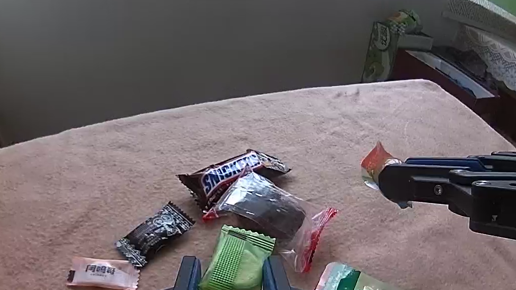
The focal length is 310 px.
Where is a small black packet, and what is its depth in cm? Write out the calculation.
Pixel: (168, 224)
Edges: (125, 258), (182, 210)
Span in the image = sqrt((182 - 125)^2 + (258 - 210)^2) = 75 px
True span: about 5.2 cm
Distance = focal length * true span / span in the image = 310 * 5.2 / 75 = 21.5 cm
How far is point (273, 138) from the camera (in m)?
0.299
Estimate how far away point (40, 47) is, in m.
0.572
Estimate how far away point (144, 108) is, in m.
0.777
